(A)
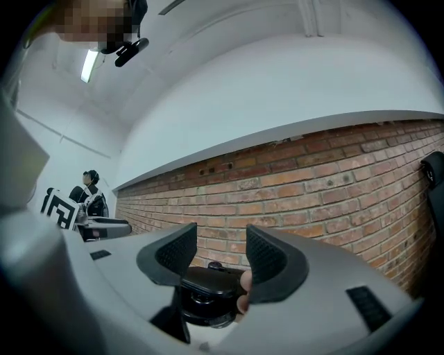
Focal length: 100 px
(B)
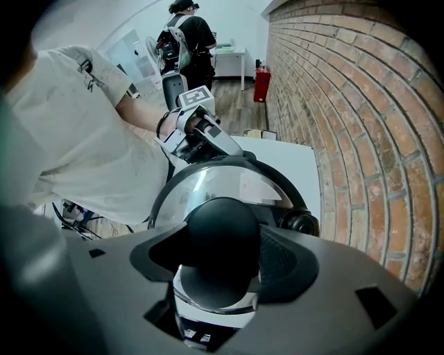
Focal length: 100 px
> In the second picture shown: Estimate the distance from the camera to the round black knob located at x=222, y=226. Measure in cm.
9.1
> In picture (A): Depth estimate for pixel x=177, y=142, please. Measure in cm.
63.7
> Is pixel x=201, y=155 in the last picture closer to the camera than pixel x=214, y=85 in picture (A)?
Yes
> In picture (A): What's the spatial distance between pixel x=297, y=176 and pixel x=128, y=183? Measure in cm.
162.5
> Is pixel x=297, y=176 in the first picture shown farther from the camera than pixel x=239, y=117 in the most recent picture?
No
